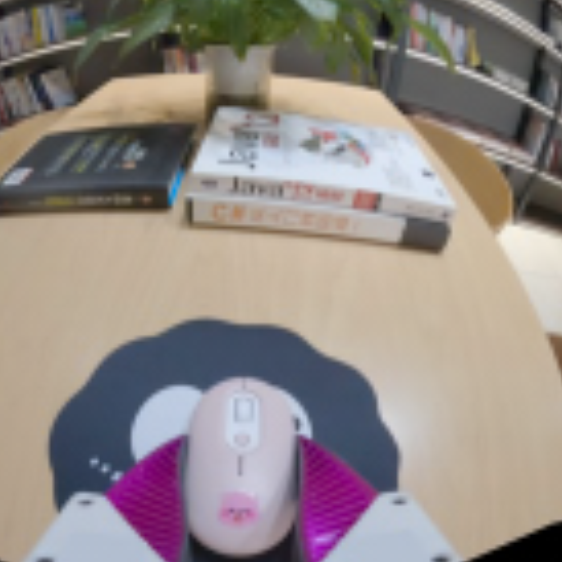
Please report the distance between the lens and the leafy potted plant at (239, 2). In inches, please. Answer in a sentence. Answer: It's about 11.9 inches away.
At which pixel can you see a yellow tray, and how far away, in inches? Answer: I'd need a view that shows the yellow tray, and this one doesn't.
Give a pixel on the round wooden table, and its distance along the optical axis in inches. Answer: (22, 338), 8.9 inches
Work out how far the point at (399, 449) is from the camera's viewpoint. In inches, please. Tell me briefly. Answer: Somewhere near 8.2 inches.
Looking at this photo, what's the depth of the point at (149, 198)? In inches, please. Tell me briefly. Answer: About 13.4 inches.
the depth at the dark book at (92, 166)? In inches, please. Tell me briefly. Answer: 14.2 inches from the camera.
